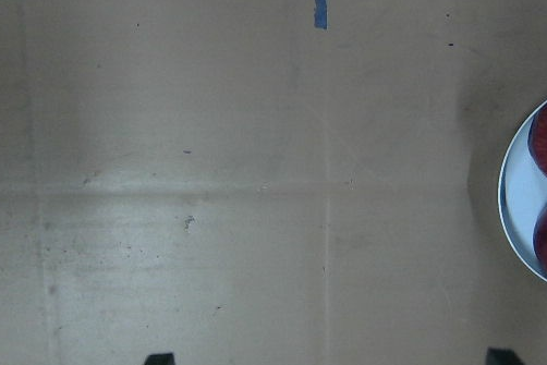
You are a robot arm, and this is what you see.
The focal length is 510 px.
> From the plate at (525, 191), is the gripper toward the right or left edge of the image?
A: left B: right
A
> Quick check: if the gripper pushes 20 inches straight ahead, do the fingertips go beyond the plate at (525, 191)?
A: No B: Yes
B
